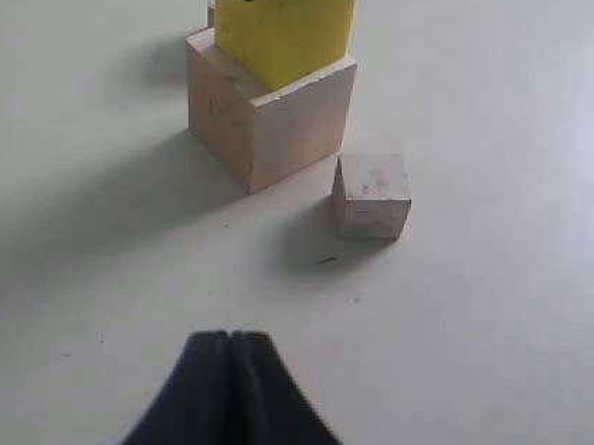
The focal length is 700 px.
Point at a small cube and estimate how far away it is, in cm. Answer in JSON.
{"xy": [370, 197], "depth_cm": 42.0}
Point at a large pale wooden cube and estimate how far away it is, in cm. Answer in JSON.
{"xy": [267, 133], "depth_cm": 43.4}
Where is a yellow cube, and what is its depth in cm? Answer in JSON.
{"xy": [289, 31], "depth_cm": 39.2}
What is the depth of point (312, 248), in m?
0.443
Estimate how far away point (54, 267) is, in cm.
42.9
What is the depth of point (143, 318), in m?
0.408
